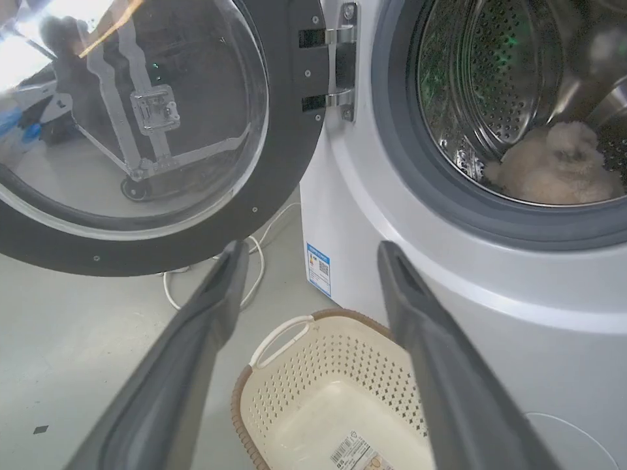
Query: I'd like the distance from the camera to the spot at pixel 383,125. Use centimetres. Round it.
Result: Its depth is about 42 cm.
Query: What's the range from the camera to the spot at pixel 292,122 in centimetres? Round it.
Result: 41 cm.
Query: From where the camera is, is the spot at pixel 12,333 the more distant one compared to the spot at pixel 260,202? True or false?
Result: true
